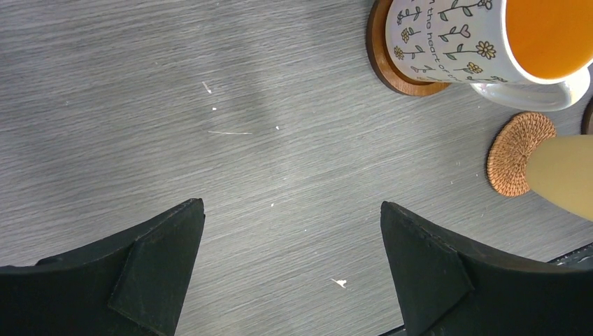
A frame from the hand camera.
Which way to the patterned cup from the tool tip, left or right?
The patterned cup? right.

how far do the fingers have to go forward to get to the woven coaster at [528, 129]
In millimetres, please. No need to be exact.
About 170 millimeters.

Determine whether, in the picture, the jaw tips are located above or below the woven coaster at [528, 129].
The jaw tips appear below the woven coaster at [528, 129] in the picture.

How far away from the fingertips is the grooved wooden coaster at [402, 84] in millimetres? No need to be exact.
188 millimeters from the fingertips.

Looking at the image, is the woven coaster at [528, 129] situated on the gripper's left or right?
Confirmed: right.

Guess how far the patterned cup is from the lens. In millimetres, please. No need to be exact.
It's 167 millimeters away.

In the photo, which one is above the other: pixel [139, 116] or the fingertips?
In the photo, pixel [139, 116] is above the fingertips.

